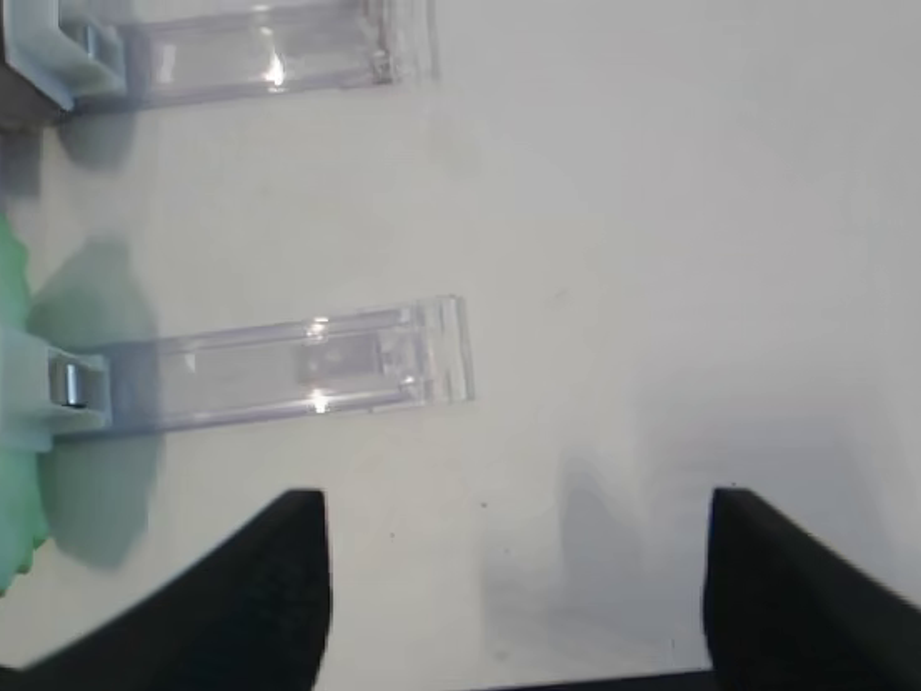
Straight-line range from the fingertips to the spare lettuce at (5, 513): 7.9in.
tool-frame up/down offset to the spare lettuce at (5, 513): Down 2.5in.
